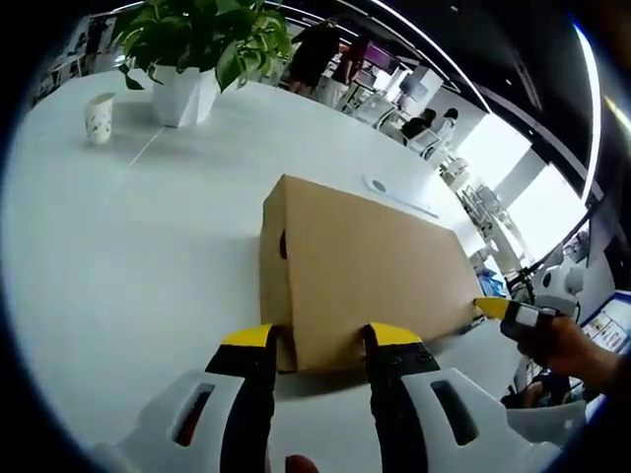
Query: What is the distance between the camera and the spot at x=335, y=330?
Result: 11.1 centimeters
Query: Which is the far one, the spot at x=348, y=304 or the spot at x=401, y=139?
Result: the spot at x=401, y=139
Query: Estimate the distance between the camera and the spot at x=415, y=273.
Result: 17.5 centimeters
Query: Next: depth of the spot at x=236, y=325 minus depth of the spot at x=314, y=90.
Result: -211.6 centimeters
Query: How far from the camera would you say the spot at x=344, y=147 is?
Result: 55.3 centimeters
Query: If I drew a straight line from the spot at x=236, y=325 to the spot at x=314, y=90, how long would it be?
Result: 291.2 centimeters
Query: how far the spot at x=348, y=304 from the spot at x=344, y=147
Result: 51.9 centimeters
